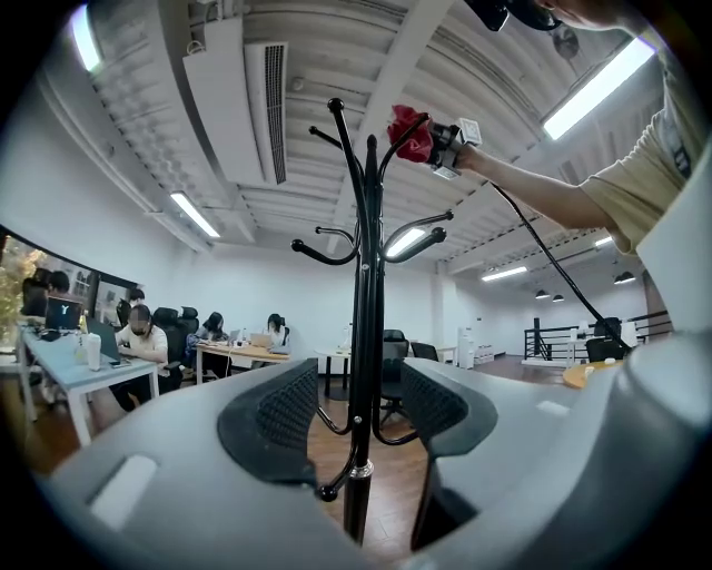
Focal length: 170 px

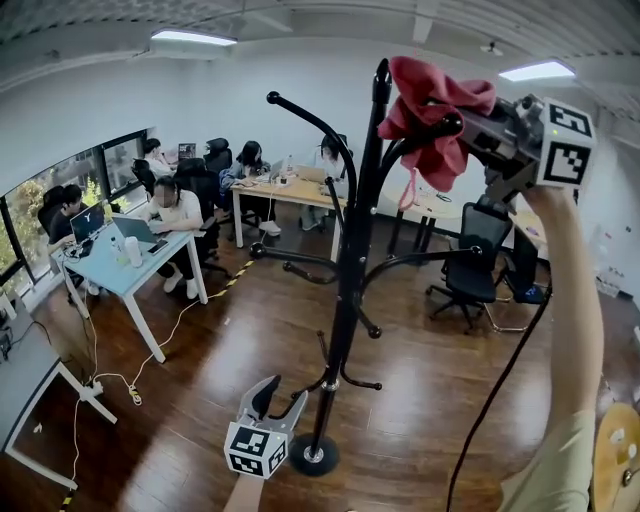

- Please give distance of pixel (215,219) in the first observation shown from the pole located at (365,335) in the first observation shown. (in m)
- 3.96 m
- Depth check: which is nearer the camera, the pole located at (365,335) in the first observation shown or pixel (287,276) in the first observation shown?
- The pole located at (365,335) in the first observation shown
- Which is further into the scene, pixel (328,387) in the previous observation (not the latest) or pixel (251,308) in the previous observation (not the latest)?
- Pixel (251,308) in the previous observation (not the latest)
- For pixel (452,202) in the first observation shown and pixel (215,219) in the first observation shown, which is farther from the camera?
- Pixel (215,219) in the first observation shown
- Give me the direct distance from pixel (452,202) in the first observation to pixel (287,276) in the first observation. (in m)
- 3.18 m
